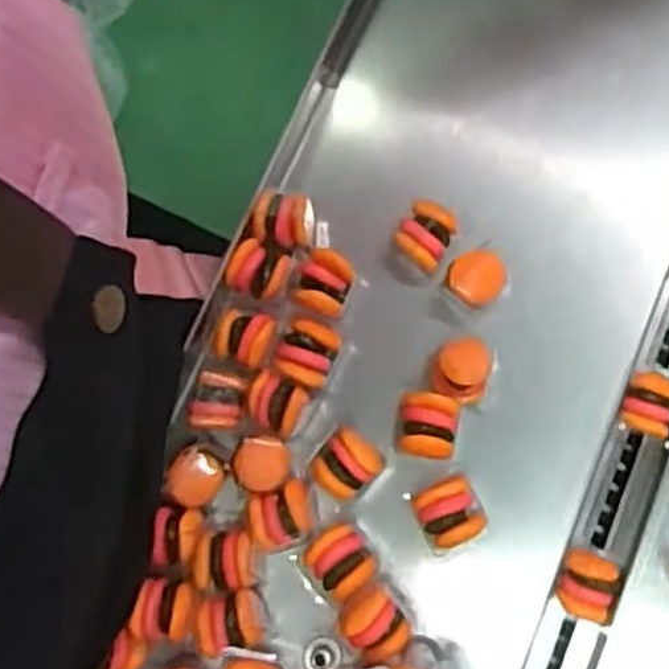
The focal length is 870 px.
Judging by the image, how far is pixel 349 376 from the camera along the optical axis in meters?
0.504

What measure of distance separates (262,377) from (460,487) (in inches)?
4.70

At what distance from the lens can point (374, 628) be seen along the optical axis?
1.457 ft

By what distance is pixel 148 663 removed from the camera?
0.486 m

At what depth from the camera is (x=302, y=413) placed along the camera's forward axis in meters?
0.489

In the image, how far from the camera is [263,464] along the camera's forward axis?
47.1 cm

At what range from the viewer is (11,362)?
0.277m

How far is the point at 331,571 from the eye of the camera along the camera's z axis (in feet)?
1.520

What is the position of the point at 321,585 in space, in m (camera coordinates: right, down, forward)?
(-0.003, 0.127, 0.462)

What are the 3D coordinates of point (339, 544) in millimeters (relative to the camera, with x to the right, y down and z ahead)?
(6, 106, 459)

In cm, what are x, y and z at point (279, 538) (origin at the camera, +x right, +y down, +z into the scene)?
(-2.4, 10.4, 47.0)

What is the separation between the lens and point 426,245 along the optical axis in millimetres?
473

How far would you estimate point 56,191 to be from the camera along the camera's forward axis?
276mm
